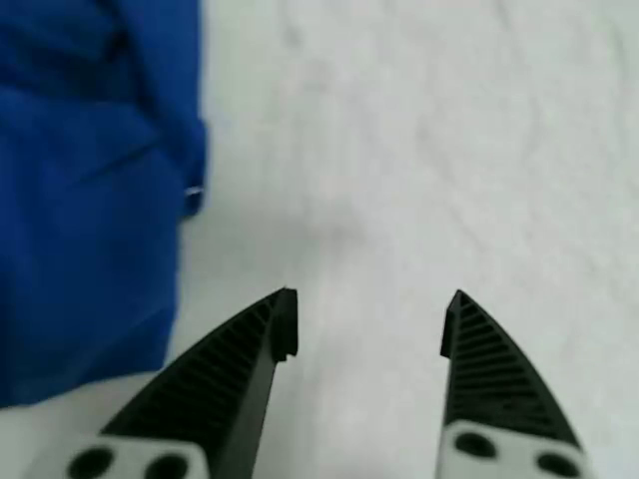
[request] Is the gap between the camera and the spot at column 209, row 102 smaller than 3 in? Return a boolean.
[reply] false
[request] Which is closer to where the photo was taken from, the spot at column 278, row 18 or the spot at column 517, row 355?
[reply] the spot at column 517, row 355
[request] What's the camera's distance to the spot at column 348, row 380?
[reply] 7.0 in
